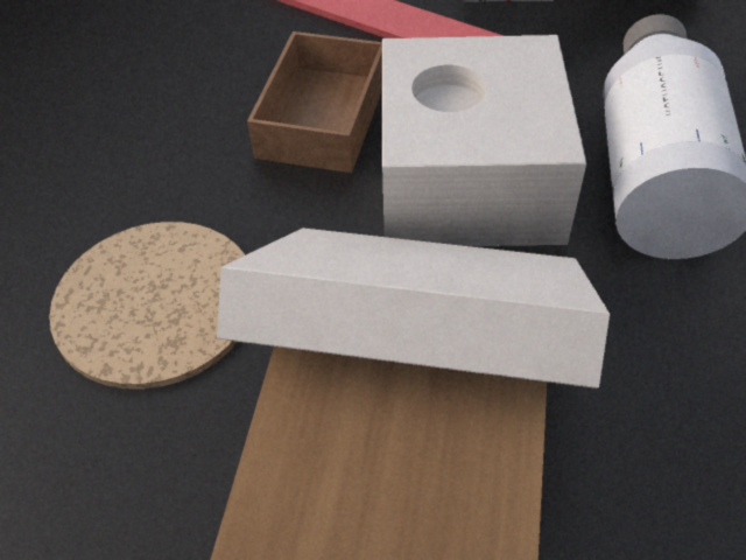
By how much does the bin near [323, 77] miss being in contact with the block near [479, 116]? 0.6 cm
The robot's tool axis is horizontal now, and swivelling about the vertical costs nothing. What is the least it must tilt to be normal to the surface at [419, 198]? 0 degrees
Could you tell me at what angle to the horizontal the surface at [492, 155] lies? 0 degrees
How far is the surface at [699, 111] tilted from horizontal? 7 degrees
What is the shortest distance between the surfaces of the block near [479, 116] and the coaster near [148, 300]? 5.9 cm
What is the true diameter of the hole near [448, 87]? 3.2 cm
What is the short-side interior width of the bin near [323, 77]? 4.6 cm
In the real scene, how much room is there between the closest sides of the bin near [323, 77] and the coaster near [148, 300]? 5.2 cm
